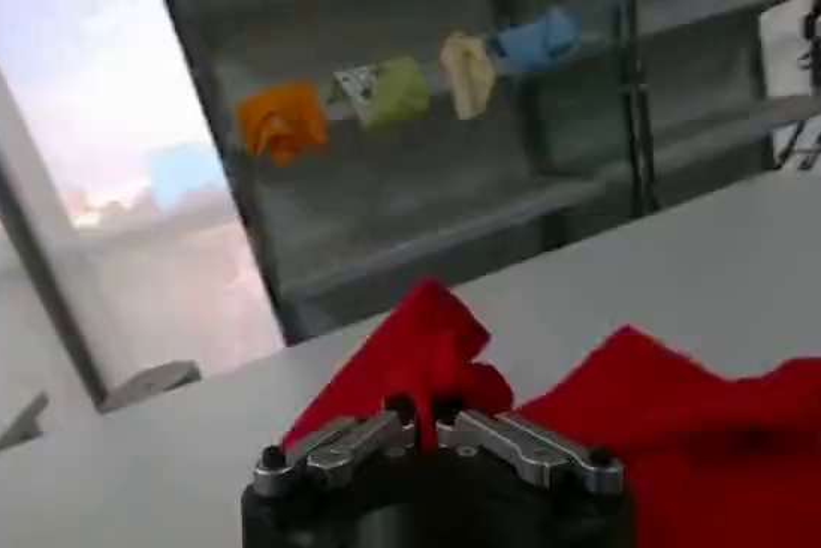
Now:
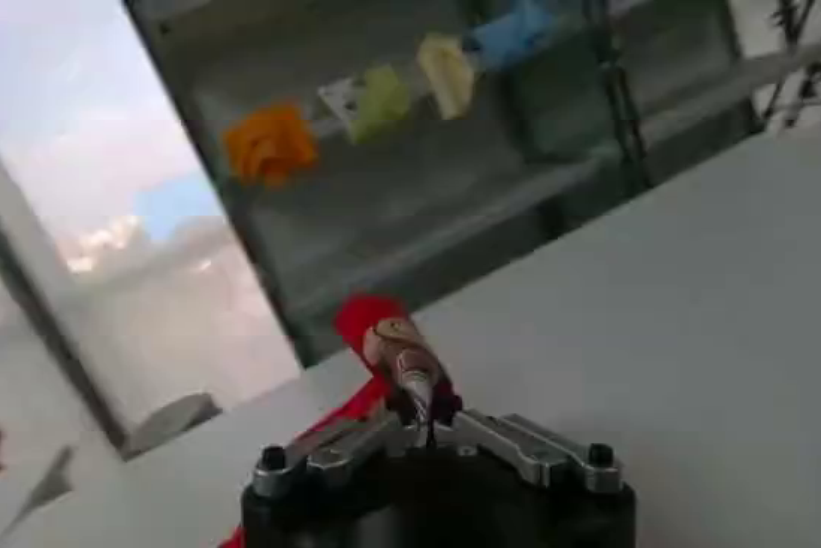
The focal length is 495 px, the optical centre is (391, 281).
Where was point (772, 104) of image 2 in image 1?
[791, 145]
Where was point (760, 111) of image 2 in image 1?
[778, 151]
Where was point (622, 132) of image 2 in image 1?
[635, 155]
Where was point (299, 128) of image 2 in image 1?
[313, 108]
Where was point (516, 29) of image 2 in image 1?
[542, 38]
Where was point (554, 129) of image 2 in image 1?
[568, 143]
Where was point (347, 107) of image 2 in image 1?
[363, 94]
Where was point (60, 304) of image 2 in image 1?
[58, 256]
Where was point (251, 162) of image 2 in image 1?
[261, 136]
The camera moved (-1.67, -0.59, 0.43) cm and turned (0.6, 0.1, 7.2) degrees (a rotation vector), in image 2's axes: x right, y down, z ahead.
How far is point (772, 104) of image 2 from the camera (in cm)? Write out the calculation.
Match in image 1: (791, 145)
Lens distortion: small
Corrected for the turn = (791, 145) rotated by (-0.6, -0.1, -7.2) degrees = (768, 102)
Parallax in x = 768 - 772 = -4 px, too small to triangulate
Depth by eye ≈ 191.5 cm
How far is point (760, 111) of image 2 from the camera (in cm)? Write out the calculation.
Match in image 1: (778, 151)
Lens distortion: small
Corrected for the turn = (778, 151) rotated by (-0.6, -0.1, -7.2) degrees = (756, 110)
Parallax in x = 756 - 760 = -4 px, too small to triangulate
Depth by eye ≈ 187.4 cm
